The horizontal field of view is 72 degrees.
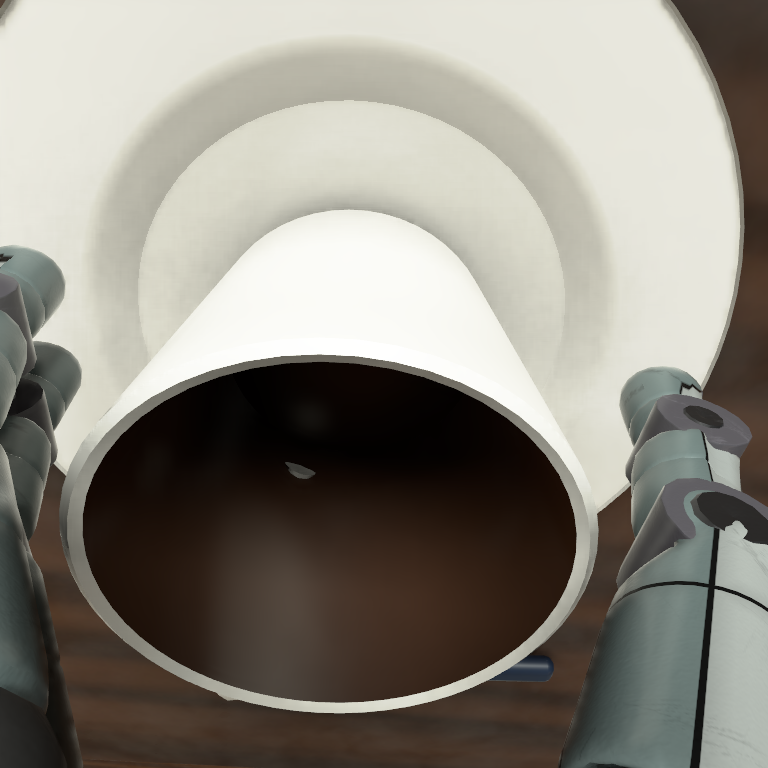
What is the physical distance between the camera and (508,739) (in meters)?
0.316

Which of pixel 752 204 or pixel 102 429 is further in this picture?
pixel 752 204

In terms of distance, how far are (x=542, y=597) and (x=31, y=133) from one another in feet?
0.528

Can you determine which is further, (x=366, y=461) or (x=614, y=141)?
(x=366, y=461)

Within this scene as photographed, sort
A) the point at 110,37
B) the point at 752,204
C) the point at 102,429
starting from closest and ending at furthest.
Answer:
the point at 102,429 < the point at 110,37 < the point at 752,204

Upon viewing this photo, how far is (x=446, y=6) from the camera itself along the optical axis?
0.120 m

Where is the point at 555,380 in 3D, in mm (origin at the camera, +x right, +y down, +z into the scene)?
(58, -1, 178)

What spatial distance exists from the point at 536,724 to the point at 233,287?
32.2 cm

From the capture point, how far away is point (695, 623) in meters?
0.062

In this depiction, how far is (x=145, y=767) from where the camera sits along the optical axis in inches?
72.89

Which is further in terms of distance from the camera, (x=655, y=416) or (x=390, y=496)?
(x=390, y=496)

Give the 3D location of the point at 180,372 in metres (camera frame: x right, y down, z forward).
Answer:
(-0.027, -0.002, 0.070)

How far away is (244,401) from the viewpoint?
16.8 centimetres

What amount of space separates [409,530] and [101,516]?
81 millimetres

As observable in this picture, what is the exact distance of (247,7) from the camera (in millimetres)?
120

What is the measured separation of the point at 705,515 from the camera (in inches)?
3.10

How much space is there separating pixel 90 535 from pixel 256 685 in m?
0.050

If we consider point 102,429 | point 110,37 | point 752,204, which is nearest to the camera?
point 102,429

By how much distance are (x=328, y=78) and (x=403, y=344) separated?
0.095m

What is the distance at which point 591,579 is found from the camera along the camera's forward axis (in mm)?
242

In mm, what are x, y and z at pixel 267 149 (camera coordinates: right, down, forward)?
(-31, -63, 142)

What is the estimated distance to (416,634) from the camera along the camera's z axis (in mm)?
122

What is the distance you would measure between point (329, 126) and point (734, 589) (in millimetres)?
132
